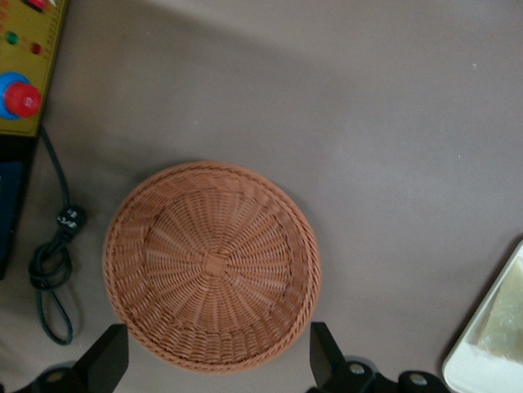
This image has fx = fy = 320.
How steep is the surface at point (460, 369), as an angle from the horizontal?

0 degrees

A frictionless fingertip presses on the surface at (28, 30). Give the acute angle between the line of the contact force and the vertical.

88 degrees

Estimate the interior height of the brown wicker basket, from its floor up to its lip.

3.9 cm

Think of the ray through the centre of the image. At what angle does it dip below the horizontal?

83 degrees

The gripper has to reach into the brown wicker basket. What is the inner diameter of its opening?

27.5 cm

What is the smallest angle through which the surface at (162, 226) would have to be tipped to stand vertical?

85 degrees

